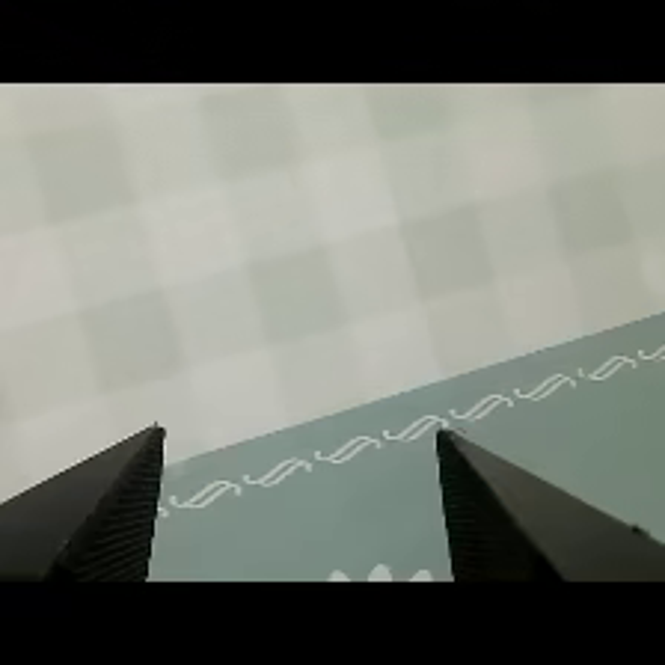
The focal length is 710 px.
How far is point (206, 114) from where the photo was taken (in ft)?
1.064

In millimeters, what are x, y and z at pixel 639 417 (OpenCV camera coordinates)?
(168, 37, 363)

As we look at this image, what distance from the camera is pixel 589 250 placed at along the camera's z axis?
358 mm

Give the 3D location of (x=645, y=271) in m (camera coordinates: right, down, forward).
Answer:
(0.172, -0.037, 0.364)

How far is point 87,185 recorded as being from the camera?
31.5 cm

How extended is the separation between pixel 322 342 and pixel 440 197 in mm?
91

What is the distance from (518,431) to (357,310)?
0.101m

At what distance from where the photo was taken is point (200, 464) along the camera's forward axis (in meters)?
0.325

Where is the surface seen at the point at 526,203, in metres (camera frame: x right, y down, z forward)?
(0.107, -0.070, 0.352)

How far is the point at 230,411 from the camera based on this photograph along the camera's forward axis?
0.328 meters

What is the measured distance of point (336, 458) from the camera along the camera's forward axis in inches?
13.24

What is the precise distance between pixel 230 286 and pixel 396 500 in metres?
0.129

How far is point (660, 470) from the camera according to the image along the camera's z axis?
36.5 centimetres

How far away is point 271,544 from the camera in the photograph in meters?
0.331

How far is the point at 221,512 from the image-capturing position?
0.327 meters

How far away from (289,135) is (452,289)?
107mm

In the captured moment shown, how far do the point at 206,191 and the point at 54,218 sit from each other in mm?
67

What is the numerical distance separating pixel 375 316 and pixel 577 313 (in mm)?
104
